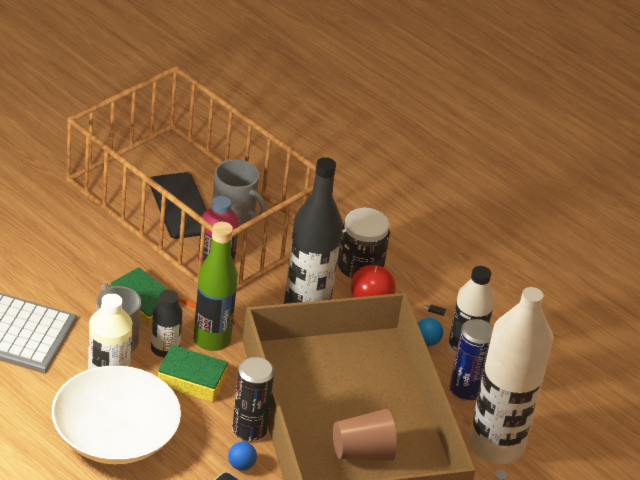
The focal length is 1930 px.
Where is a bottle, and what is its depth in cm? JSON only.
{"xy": [216, 293], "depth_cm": 294.9}
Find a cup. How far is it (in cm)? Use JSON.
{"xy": [366, 437], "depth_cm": 283.5}
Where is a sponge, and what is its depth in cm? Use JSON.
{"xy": [193, 373], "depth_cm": 293.9}
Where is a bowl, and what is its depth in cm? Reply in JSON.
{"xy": [116, 414], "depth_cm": 290.1}
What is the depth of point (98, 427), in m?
2.88
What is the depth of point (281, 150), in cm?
342.8
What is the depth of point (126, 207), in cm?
326.8
